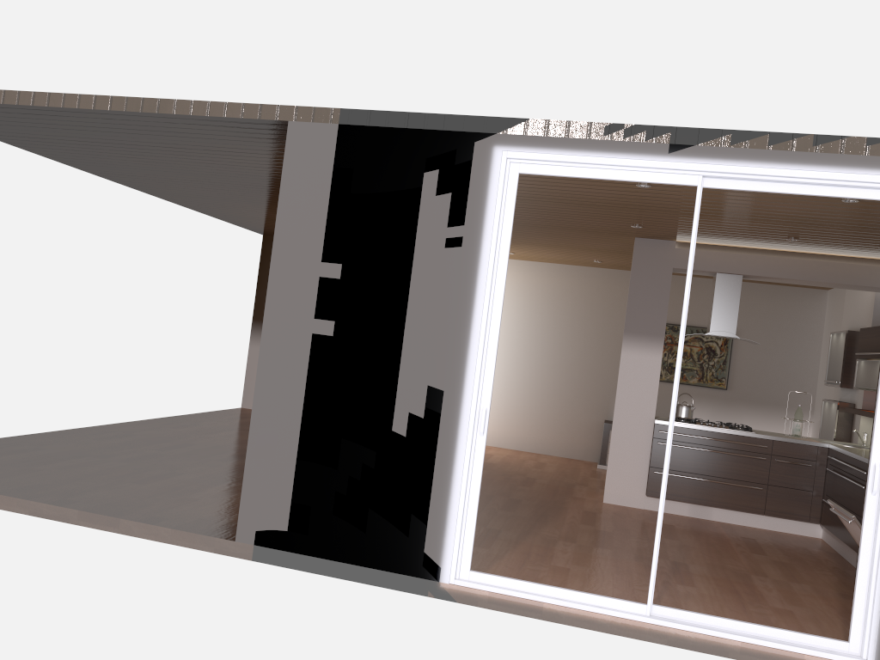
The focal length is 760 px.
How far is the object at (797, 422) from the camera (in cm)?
760.0
